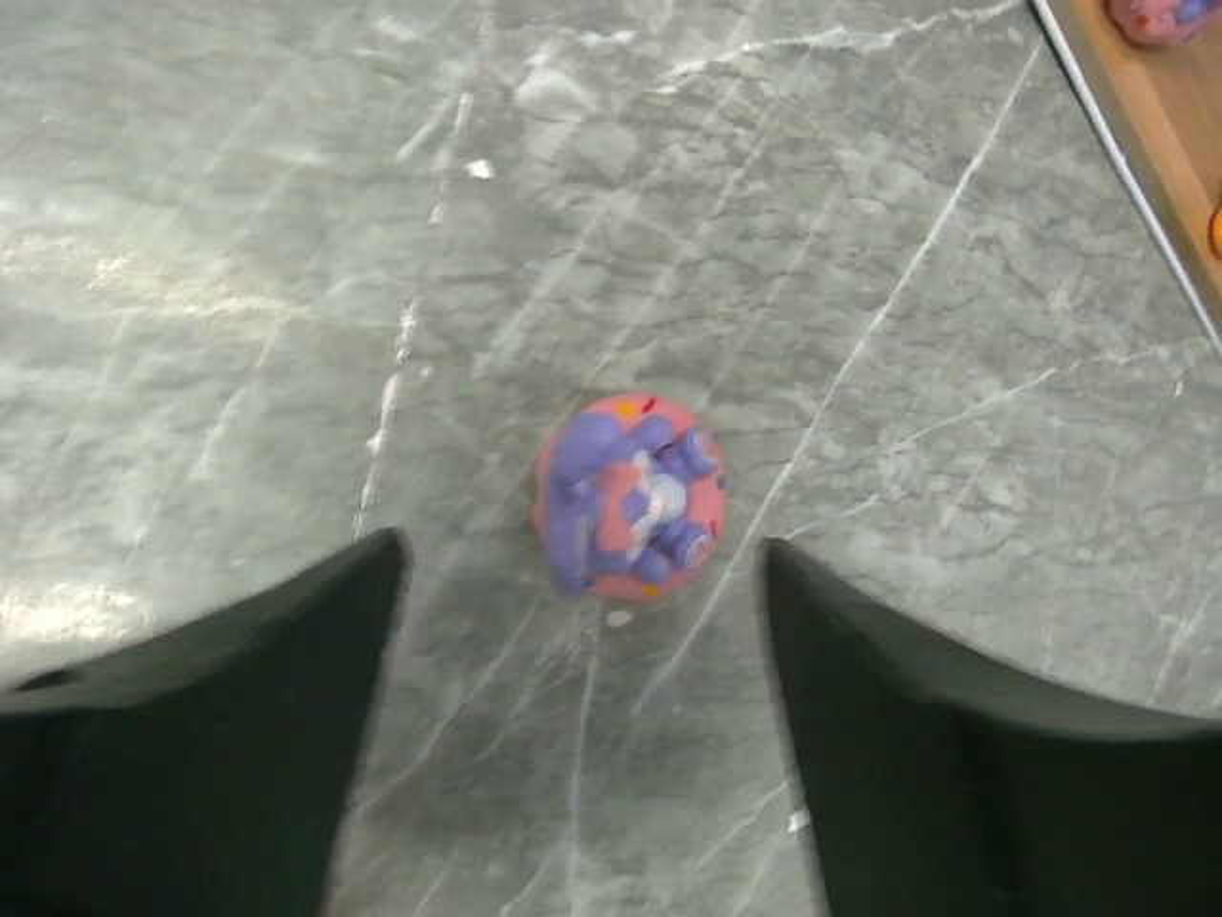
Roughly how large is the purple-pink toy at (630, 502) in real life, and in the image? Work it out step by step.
Real size ≈ 6.0 cm
Edges: (630, 394), (630, 600)
Size in pixels = 600 - 394 = 206 px
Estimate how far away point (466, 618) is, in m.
0.221
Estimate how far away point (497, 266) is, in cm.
22.0
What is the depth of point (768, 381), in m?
0.257
